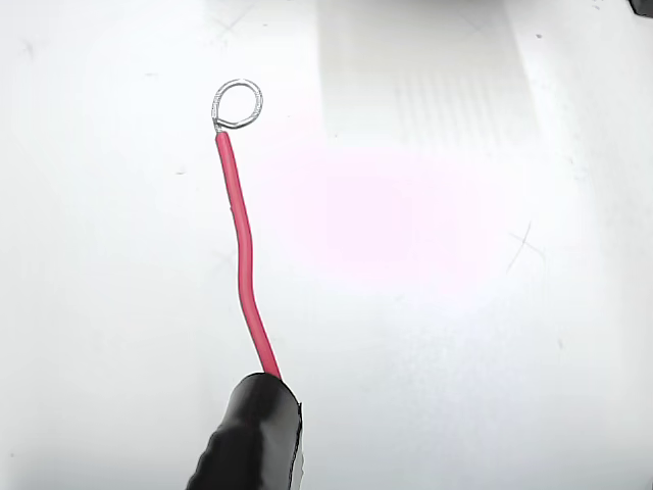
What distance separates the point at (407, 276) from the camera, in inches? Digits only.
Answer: 10.0
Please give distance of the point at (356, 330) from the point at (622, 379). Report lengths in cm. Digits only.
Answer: 10.1
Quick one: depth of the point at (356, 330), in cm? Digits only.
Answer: 24.4
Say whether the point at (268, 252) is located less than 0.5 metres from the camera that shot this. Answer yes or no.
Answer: yes
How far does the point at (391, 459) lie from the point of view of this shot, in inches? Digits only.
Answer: 8.9
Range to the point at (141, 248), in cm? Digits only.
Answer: 25.6
